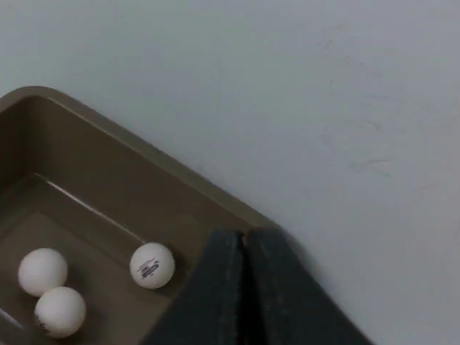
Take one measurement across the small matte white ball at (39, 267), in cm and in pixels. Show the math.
True size ≈ 3.5 cm
Edges: (31, 251), (50, 288)
Apparent size = sqrt((50 - 31)^2 + (288 - 251)^2) = 42 px
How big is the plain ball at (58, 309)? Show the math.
True size ≈ 3.9 cm
Edges: (43, 294), (77, 328)
Apparent size = sqrt((77 - 43)^2 + (328 - 294)^2) = 48 px
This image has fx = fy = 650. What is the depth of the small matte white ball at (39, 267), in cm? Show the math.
Depth = focal length * true size / apparent size = 650 * 3.5 / 42 = 54.2 cm
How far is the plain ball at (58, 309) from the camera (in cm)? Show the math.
Depth = focal length * true size / apparent size = 650 * 3.9 / 48 = 52.8 cm
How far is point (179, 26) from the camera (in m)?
0.521
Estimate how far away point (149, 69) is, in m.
0.566
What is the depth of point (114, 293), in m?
0.590
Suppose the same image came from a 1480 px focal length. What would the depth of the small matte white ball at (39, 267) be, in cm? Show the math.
Depth = focal length * true size / apparent size = 1480 * 3.5 / 42 = 123.3 cm
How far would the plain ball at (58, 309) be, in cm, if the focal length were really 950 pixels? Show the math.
Depth = focal length * true size / apparent size = 950 * 3.9 / 48 = 77.2 cm
